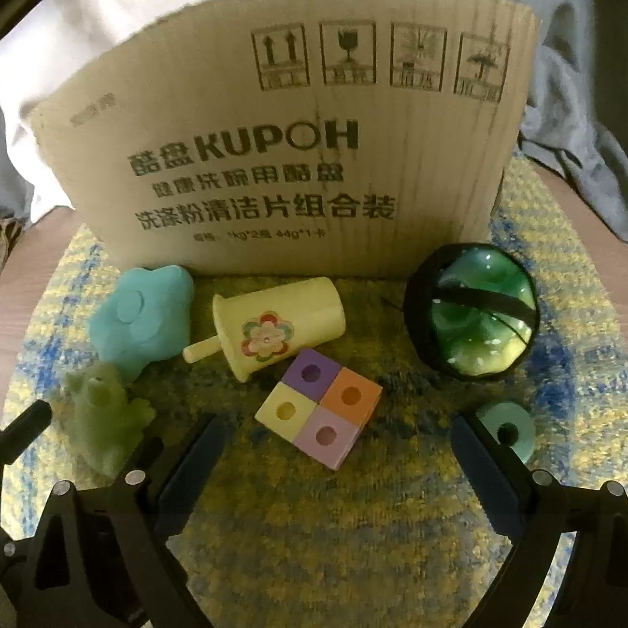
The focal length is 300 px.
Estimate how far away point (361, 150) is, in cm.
9.3
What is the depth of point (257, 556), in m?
0.101
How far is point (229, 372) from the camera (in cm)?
14.5
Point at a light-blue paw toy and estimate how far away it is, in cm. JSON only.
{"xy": [139, 325], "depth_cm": 13.5}
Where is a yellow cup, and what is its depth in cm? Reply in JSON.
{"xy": [263, 328], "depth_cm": 12.0}
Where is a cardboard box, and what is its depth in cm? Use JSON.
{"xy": [244, 136], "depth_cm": 8.9}
